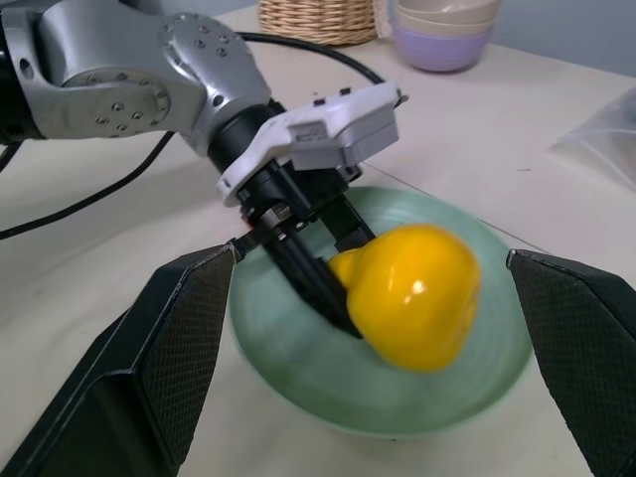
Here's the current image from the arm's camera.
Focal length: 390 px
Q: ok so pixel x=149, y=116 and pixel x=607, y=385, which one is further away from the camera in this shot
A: pixel x=149, y=116
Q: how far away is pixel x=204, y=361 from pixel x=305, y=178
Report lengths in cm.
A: 13.8
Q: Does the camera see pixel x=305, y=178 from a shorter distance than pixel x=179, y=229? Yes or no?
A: Yes
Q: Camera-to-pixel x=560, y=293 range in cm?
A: 7.9
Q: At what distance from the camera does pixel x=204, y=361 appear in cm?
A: 8.1
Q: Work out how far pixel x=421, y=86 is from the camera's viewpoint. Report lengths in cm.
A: 50.7
